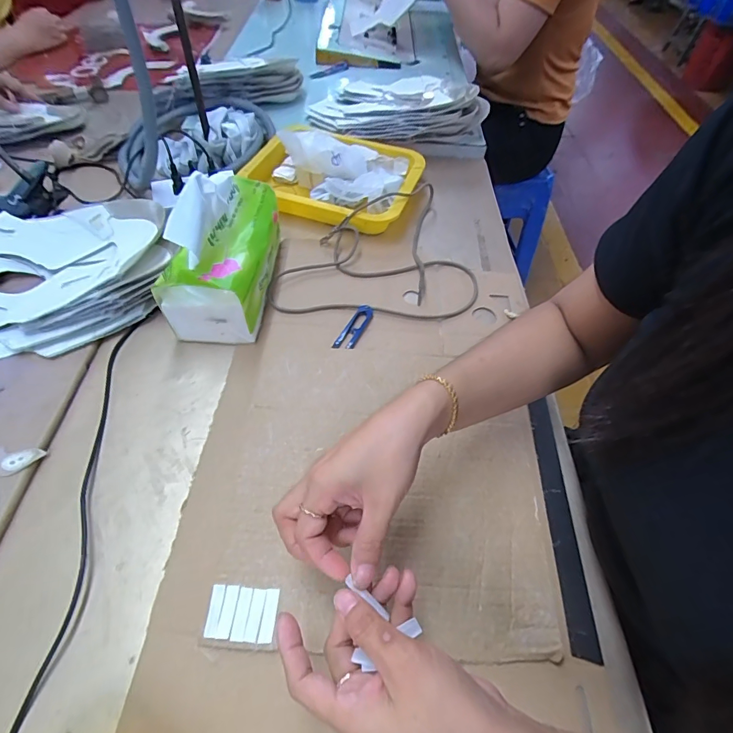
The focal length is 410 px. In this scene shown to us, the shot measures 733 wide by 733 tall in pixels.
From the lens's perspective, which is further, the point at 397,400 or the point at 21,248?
the point at 21,248

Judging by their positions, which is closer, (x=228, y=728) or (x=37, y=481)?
(x=228, y=728)

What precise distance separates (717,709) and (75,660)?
1.322 feet

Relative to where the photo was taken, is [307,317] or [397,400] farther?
[307,317]

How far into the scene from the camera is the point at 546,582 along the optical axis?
342mm

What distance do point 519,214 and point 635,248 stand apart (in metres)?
1.029

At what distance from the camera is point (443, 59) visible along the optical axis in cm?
97.7

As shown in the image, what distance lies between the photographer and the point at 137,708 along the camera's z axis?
29.3cm

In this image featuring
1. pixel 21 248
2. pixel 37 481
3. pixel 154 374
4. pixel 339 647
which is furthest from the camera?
pixel 21 248

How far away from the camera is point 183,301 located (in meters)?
0.430

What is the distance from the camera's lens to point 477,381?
325 millimetres

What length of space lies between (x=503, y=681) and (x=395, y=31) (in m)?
1.189

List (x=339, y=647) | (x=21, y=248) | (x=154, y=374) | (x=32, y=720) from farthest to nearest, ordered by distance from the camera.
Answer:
1. (x=21, y=248)
2. (x=154, y=374)
3. (x=32, y=720)
4. (x=339, y=647)

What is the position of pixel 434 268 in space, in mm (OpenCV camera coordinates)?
(94, -135, 566)

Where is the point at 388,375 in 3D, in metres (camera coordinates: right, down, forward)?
(0.025, 0.010, 0.456)

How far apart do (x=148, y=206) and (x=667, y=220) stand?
21.92 inches

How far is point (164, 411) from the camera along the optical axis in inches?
17.09

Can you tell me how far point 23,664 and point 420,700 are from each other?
12.03 inches

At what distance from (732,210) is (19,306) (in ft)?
2.141

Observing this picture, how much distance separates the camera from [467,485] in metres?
0.390

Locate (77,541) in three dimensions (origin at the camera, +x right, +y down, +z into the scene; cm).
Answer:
(-25.1, 15.2, 35.5)

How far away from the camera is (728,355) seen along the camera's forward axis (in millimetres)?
182

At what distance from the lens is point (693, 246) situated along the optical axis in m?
0.224
